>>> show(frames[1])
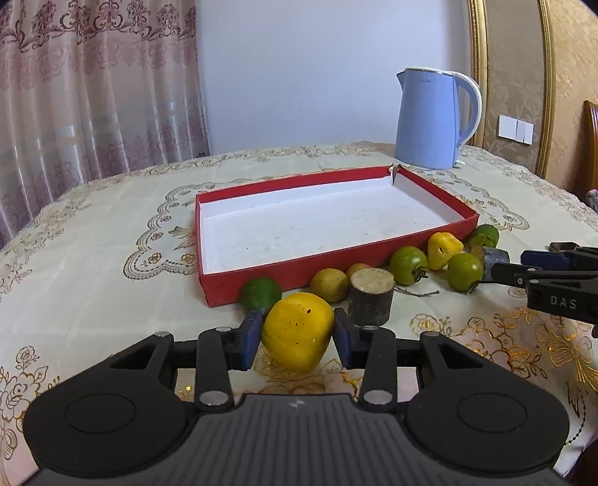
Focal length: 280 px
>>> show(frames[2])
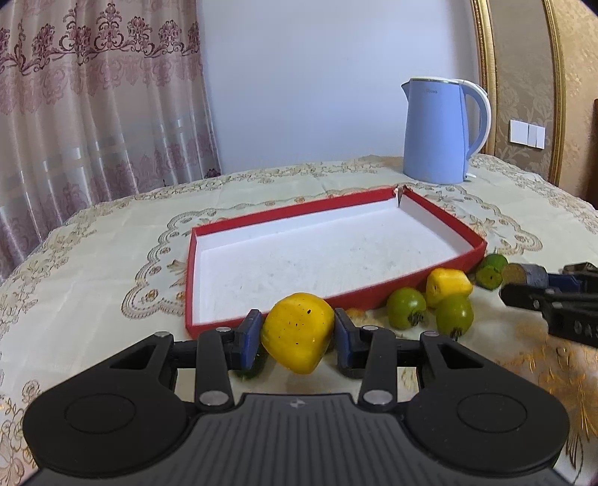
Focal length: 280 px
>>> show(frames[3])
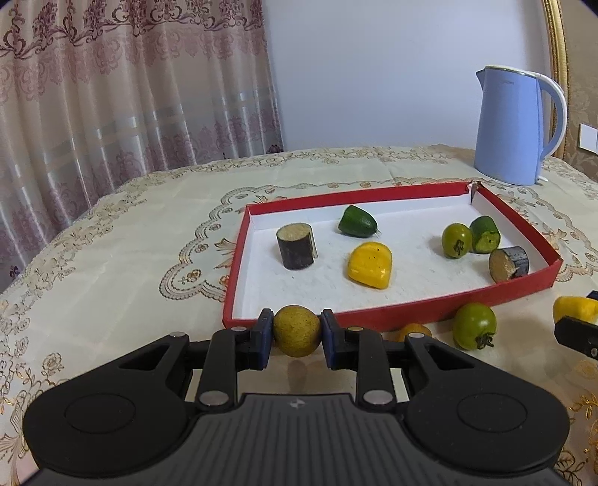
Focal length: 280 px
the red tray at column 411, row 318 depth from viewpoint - 18.4 centimetres
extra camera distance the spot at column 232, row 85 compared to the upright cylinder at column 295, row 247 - 81.1 centimetres
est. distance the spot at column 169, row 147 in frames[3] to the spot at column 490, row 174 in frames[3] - 98.8 centimetres
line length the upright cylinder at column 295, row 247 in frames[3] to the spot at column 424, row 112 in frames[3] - 115.4 centimetres
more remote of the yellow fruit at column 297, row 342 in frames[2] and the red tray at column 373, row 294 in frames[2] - the red tray
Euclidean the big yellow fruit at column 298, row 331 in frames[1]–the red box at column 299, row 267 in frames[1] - 10.0 centimetres
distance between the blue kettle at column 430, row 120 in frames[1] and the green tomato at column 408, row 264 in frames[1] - 44.9 centimetres
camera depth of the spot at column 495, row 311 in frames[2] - 21.6 centimetres
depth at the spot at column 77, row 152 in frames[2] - 66.1 centimetres
